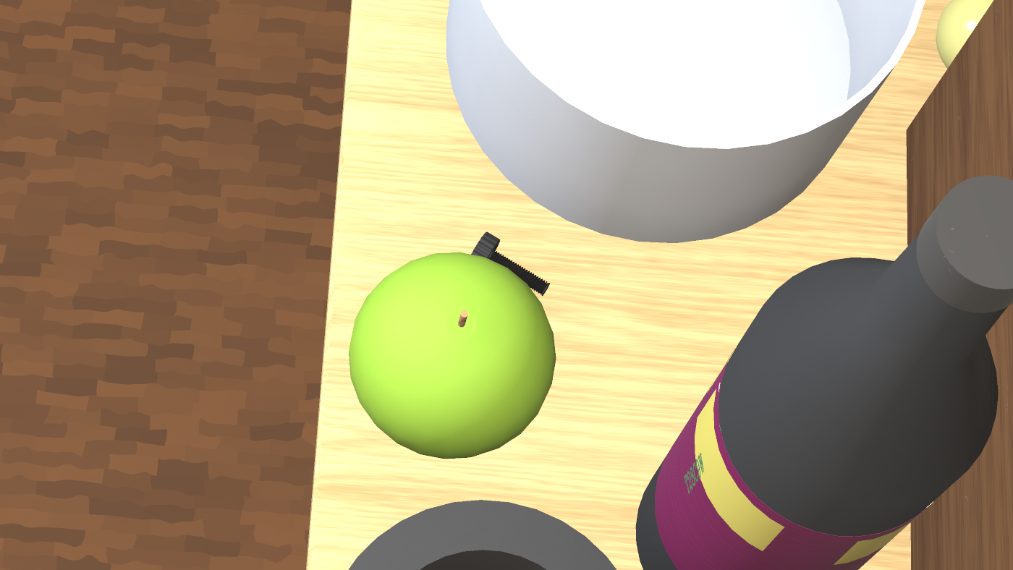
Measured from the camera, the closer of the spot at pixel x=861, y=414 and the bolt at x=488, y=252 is the spot at pixel x=861, y=414.
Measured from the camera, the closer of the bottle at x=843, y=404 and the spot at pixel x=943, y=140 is the bottle at x=843, y=404.
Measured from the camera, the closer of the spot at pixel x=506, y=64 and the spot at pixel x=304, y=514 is the spot at pixel x=506, y=64.
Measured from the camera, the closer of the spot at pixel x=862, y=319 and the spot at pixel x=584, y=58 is the spot at pixel x=862, y=319.
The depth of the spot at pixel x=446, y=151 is 875 millimeters.
